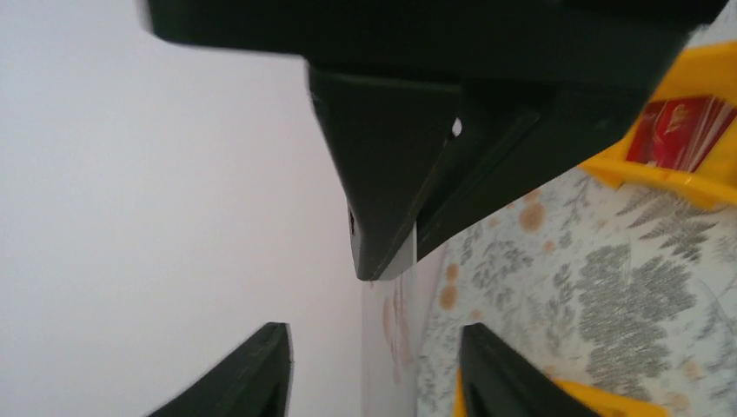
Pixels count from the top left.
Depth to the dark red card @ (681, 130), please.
361 mm

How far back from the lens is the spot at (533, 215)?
504 mm

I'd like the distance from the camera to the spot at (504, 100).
62 mm

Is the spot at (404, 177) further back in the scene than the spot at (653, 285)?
no

